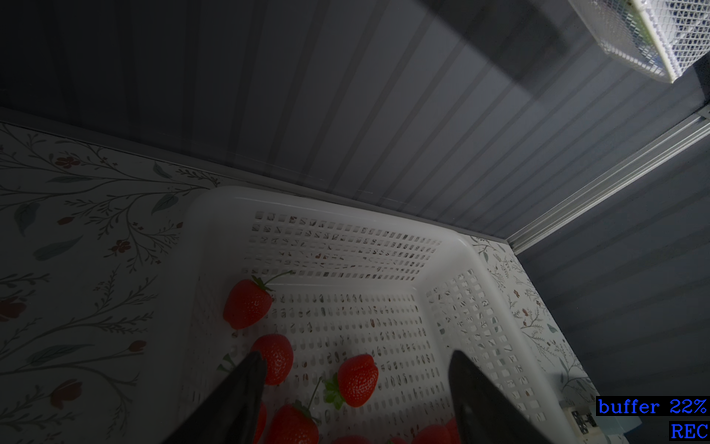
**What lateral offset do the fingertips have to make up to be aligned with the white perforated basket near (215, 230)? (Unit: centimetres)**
left 11.1 cm

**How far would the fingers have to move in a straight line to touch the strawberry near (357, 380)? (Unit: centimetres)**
roughly 17.0 cm

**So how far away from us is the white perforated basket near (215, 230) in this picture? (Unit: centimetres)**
roughly 19.8 cm

